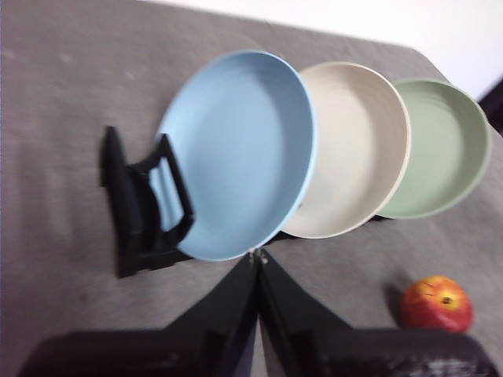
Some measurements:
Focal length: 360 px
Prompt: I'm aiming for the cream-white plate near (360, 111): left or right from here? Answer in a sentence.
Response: The side of the gripper that the cream-white plate near (360, 111) is on is the right.

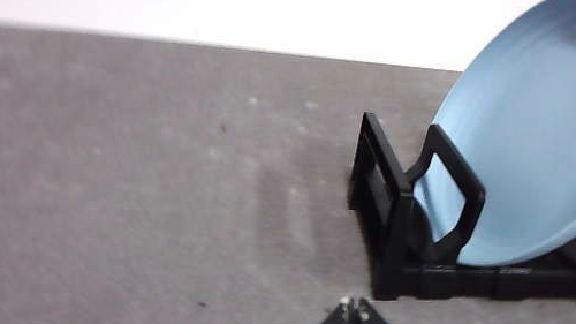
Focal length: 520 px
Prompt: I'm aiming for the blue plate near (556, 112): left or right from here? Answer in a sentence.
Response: The side of the gripper that the blue plate near (556, 112) is on is the right.

